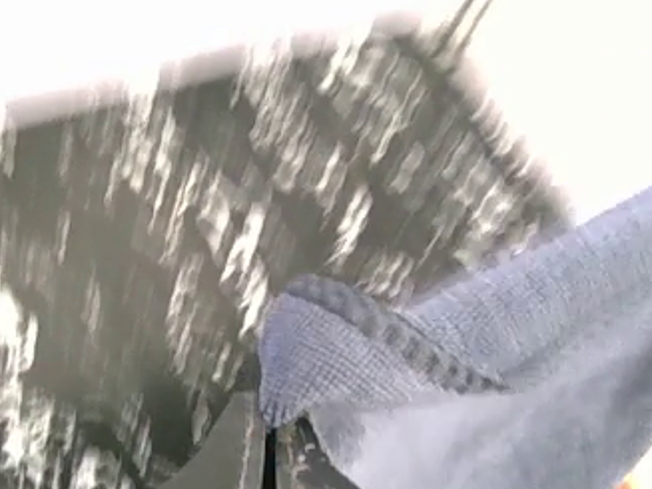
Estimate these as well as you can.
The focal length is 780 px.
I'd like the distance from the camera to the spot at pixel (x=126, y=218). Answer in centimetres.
66.4
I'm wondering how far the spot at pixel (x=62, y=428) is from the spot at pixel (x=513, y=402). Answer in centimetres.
46.3
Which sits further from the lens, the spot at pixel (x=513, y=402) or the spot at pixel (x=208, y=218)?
spot at pixel (x=208, y=218)
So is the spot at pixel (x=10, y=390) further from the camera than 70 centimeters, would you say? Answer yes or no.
no
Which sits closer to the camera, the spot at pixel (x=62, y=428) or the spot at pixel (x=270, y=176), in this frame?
spot at pixel (x=62, y=428)
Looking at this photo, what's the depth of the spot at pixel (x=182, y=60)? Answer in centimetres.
75.3
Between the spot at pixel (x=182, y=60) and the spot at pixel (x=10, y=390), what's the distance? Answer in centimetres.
35.9
